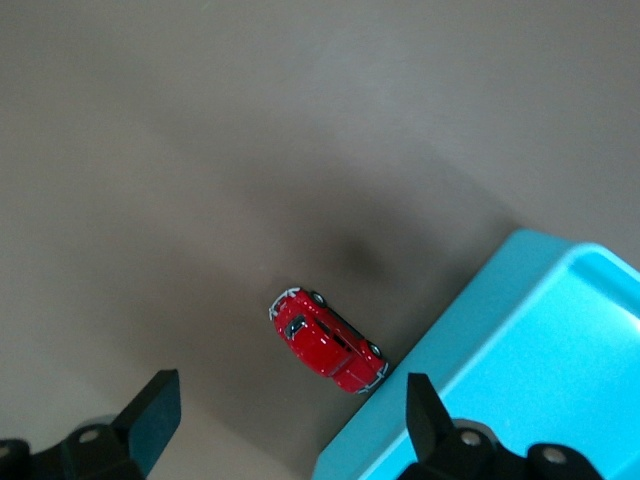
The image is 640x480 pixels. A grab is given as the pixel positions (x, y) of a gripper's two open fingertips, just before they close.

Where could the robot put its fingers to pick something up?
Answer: [[307, 371], [362, 312]]

